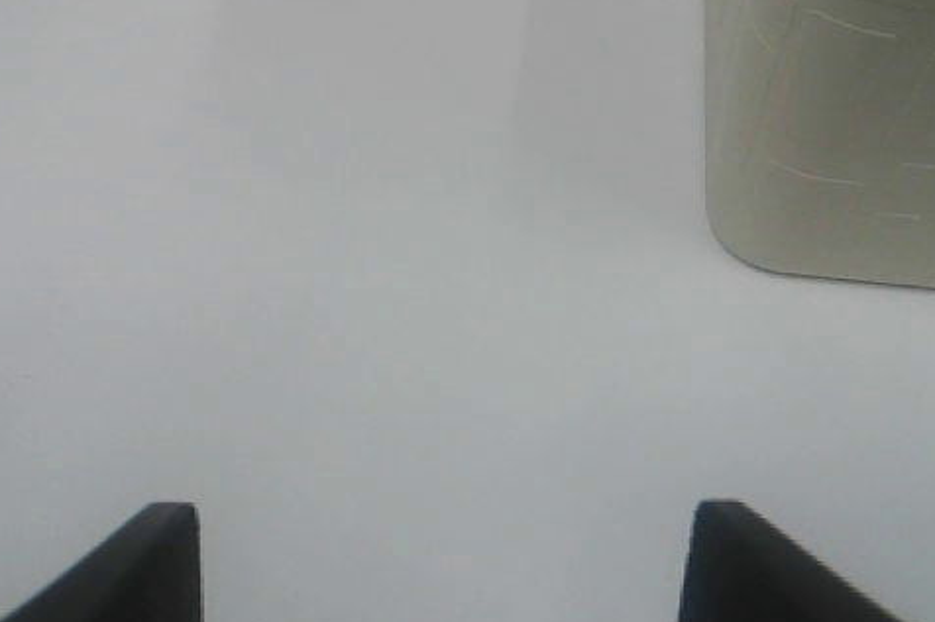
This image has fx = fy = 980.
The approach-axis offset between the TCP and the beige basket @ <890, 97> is 20.4 centimetres.
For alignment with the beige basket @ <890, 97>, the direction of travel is right.
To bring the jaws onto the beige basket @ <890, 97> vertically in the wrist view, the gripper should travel 2.7 centimetres up.
